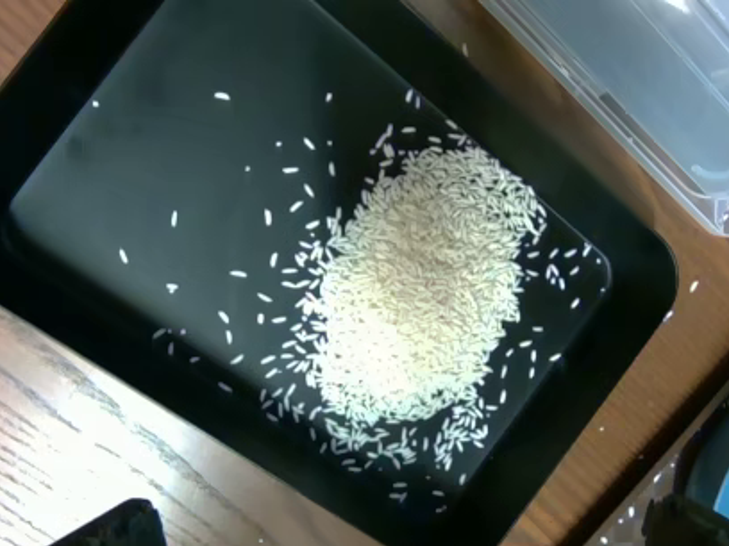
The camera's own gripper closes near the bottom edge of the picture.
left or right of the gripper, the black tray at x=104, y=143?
left
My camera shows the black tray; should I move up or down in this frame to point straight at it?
up
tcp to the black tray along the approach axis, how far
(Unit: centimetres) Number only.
18.4
